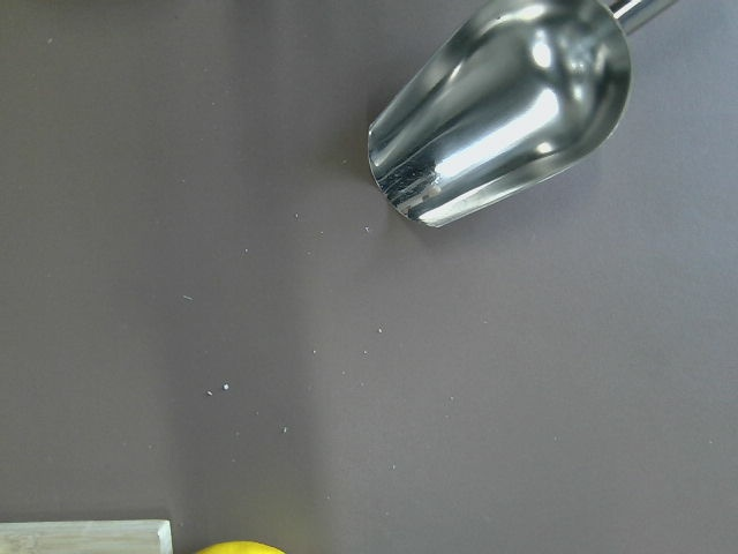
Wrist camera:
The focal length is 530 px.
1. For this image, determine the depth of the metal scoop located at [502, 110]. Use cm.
29.5
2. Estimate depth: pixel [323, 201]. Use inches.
12.8
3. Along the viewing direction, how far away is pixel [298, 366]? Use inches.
13.1
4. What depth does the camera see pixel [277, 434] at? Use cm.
33.6
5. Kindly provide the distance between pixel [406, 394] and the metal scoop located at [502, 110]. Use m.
0.177
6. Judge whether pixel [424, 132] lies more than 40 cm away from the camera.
Nope.
